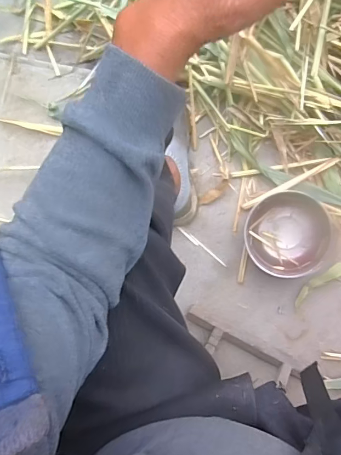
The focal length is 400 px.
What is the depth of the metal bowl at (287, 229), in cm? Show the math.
Endpoints: (287, 190), (287, 278)
True size ~ 17.5 cm
Apparent size = 278 - 190 = 88 px
Distance from the camera = focal length * true size / apparent size = 400 * 17.5 / 88 = 79.5 cm
